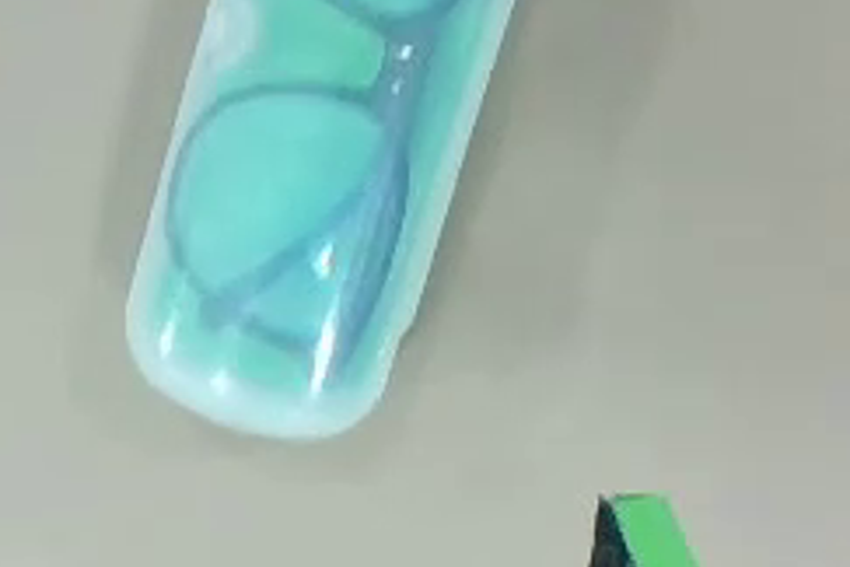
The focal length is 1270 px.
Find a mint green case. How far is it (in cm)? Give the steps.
Pixel: (344, 61)
Opposite edges: (206, 19), (482, 99)
Apparent size = √((482 - 206)² + (99 - 19)²) = 287 px
True size ≈ 6.0 cm
Distance from the camera = focal length × true size / apparent size = 1270 × 6.0 / 287 = 26.6 cm
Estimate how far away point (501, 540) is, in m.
0.310
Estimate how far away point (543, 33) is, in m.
0.284
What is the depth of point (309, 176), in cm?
26.5
